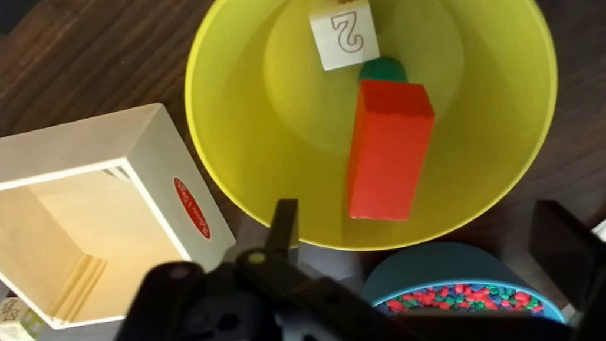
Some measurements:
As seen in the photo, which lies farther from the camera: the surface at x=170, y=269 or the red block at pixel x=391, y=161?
The red block at pixel x=391, y=161

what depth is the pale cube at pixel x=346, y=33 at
Approximately 20.7 centimeters

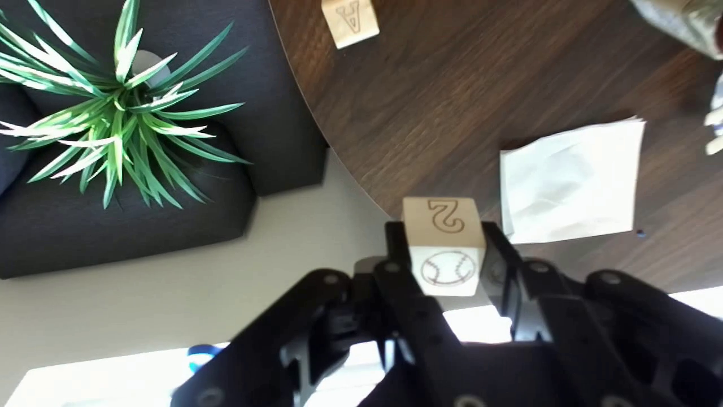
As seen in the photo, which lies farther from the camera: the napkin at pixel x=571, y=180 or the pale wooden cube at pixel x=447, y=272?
The napkin

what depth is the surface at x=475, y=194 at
Approximately 40.1 centimeters

